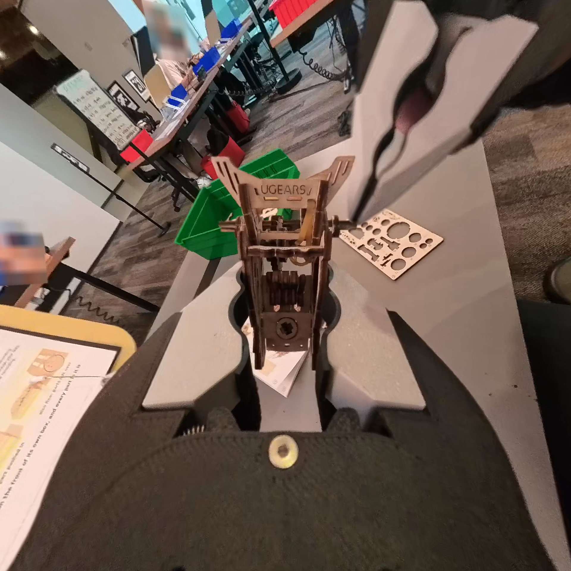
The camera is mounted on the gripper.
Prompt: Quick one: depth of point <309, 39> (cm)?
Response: around 133.9 centimetres

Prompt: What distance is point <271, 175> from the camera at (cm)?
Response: around 61.3 centimetres

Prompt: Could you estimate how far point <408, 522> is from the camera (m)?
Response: around 0.040 metres

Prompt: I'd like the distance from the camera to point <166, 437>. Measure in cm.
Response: around 5.5 centimetres

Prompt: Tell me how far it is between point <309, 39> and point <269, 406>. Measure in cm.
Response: around 184.8 centimetres

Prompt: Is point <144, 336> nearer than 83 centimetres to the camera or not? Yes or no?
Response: no

